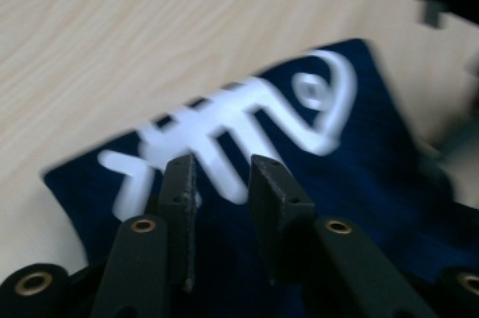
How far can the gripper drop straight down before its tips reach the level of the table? 6.0 cm
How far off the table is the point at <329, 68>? 5.1 cm
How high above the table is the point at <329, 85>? 4.9 cm
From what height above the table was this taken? 16.2 cm
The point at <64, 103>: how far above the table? 0.0 cm
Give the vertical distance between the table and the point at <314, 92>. 4.8 cm
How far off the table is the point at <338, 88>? 4.8 cm
